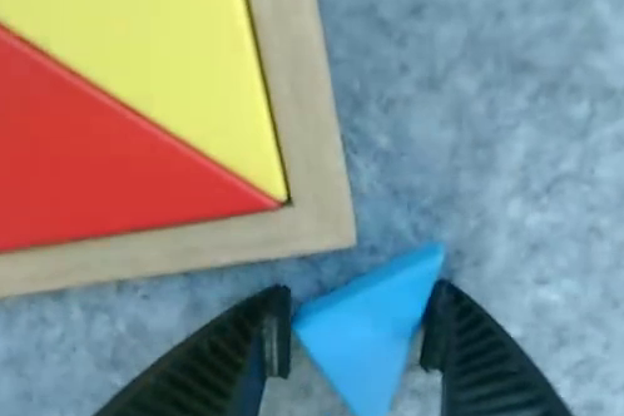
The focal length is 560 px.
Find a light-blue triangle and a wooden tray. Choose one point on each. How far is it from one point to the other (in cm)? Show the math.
Light-blue triangle: at (367, 340), depth ≈ 11.2 cm
Wooden tray: at (313, 147), depth ≈ 9.5 cm
Difference in the image plane ≈ 3.8 cm
Depth difference = 11.2 - 9.5 = 1.7 cm
Straight-line distance = sqrt(difference in the image plane^2 + depth difference^2) = sqrt(3.8^2 + 1.7^2) = 4.2 cm
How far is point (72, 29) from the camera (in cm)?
8.8
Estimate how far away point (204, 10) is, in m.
0.087
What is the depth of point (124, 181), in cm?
9.7
